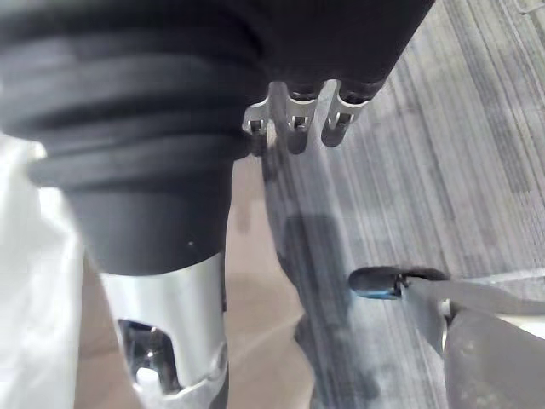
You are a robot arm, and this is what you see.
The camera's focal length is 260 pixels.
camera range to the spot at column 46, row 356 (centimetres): 14.1
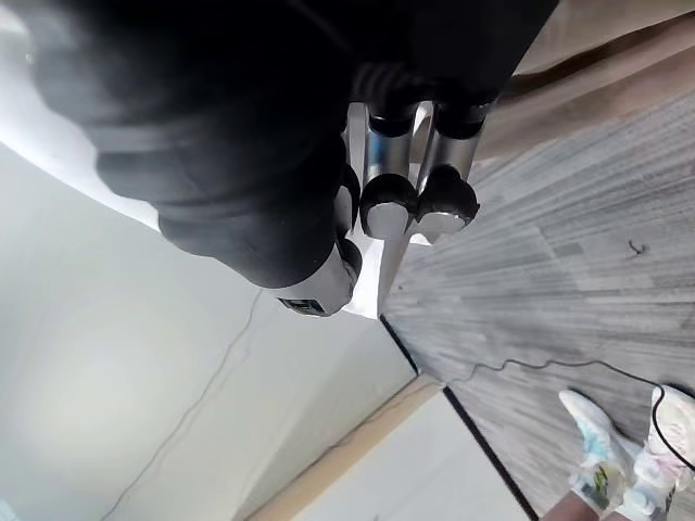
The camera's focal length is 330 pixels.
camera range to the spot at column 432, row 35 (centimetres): 7.0
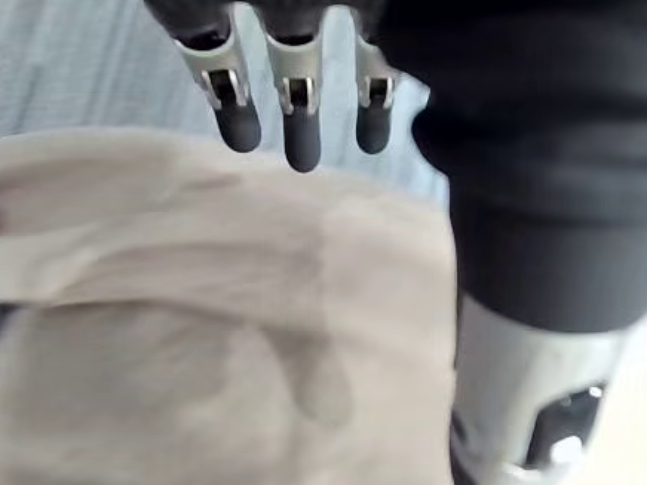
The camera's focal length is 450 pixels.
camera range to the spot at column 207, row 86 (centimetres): 14.7
